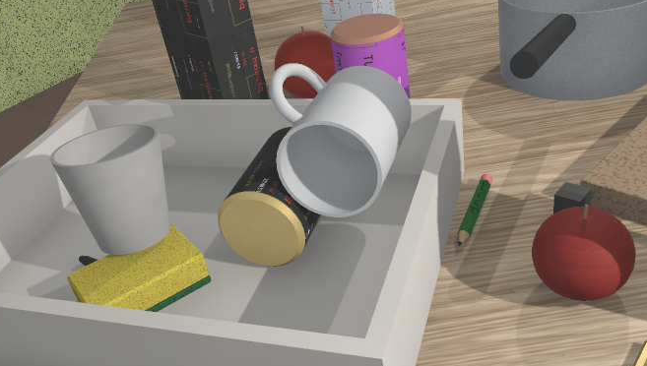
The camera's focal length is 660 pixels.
From the lens, the pencil at (474, 209) is about 21.8 in away.
The actual distance between the cube at (571, 197) and the mug at (333, 153) is close to 7.7 in.
Of the cube at (571, 197) and point (298, 47), the shallower in depth is the cube at (571, 197).
